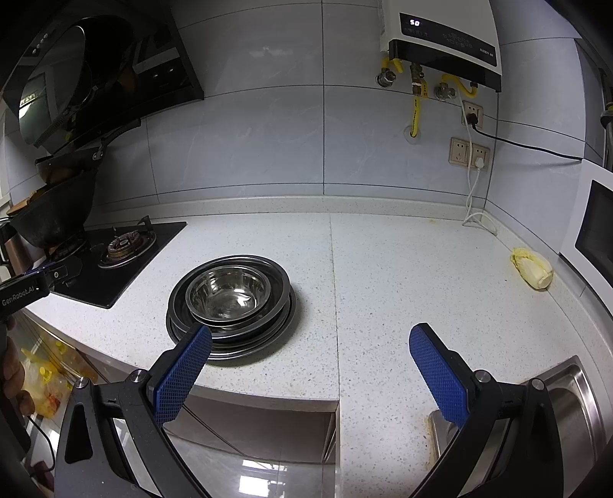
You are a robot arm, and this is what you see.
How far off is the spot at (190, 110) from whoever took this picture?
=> Approx. 535 mm.
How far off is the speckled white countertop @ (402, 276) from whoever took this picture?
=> Approx. 418 mm.
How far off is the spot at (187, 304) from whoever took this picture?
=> Approx. 288 mm.
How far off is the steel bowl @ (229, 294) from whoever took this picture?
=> Approx. 357 mm.
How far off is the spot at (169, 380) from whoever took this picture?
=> Approx. 67 mm.
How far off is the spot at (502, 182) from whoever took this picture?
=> Approx. 529 mm.
